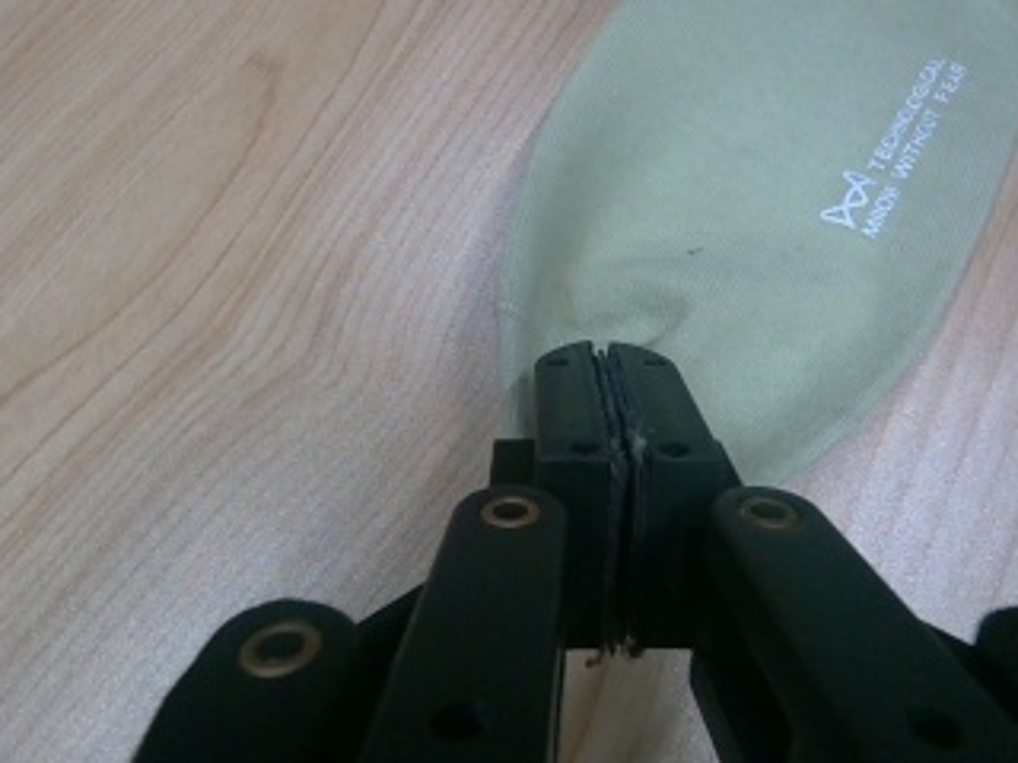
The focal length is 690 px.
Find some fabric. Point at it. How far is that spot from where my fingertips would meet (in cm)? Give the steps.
Where the fingertips would meet: pixel (593, 427), depth ≈ 11.4 cm
Fabric: pixel (774, 147), depth ≈ 11.2 cm
Forward = object depth - fingertip depth = 11.2 - 11.4 = -0.2 cm
Right of the fingertips ≈ 2.9 cm
Down from the fingertips ≈ -4.6 cm
Total distance = sqrt(forward^2 + right^2 + down^2) = sqrt((-0.2)^2 + 2.9^2 + (-4.6)^2) = 5.4 cm
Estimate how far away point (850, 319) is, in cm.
11.7
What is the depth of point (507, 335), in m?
0.109
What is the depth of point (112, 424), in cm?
11.7
